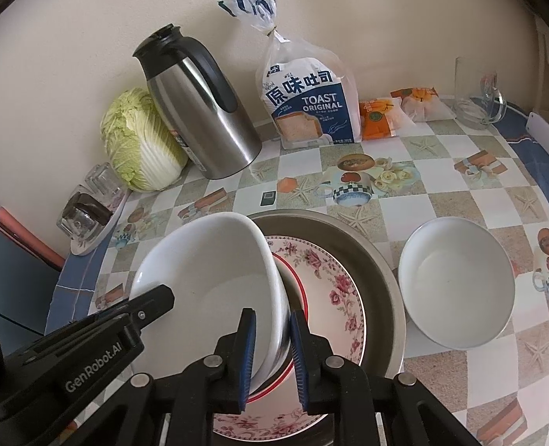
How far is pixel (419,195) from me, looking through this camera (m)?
roughly 0.256 m
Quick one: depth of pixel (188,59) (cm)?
roughly 26.7 cm
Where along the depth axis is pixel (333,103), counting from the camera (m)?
roughly 0.291 m
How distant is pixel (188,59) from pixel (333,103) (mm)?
roughly 213 mm
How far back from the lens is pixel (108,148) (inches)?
roughly 13.5 in
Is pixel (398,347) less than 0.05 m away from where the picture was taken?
no
